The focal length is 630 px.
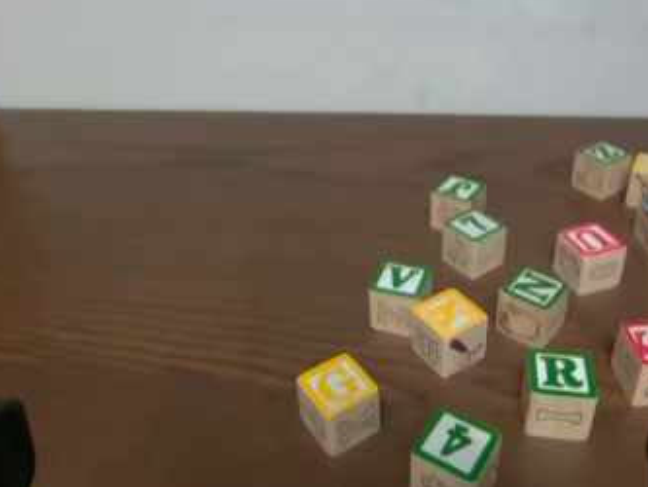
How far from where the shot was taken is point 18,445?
0.312ft

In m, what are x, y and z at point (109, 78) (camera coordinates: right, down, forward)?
(-0.226, -0.174, 0.664)

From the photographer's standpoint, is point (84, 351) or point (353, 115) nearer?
point (84, 351)

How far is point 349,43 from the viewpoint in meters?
0.59

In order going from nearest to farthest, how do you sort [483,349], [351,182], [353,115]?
[483,349]
[351,182]
[353,115]

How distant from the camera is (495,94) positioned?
590mm

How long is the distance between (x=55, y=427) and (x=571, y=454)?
0.854 ft

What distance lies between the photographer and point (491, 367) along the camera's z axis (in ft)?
1.14

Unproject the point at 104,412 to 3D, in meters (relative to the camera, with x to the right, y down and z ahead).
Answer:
(-0.117, 0.090, 0.344)

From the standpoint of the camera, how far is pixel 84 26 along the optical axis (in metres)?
0.63

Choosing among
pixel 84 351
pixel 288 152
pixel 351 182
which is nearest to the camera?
pixel 84 351

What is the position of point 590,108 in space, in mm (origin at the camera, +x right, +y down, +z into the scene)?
(249, -127, 580)

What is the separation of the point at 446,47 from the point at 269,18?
169 millimetres

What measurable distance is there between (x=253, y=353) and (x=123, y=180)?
0.26 meters

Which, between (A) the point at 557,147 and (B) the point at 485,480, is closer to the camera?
(B) the point at 485,480

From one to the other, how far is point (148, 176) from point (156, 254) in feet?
0.40

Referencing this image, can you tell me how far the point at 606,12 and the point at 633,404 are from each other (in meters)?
0.36

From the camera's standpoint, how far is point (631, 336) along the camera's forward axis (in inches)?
12.48

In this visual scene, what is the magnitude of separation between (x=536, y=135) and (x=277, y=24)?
0.26 meters

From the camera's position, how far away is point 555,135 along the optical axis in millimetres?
558

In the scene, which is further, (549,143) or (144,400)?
(549,143)

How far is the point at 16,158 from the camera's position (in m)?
0.61

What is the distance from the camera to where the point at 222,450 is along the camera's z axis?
1.044ft
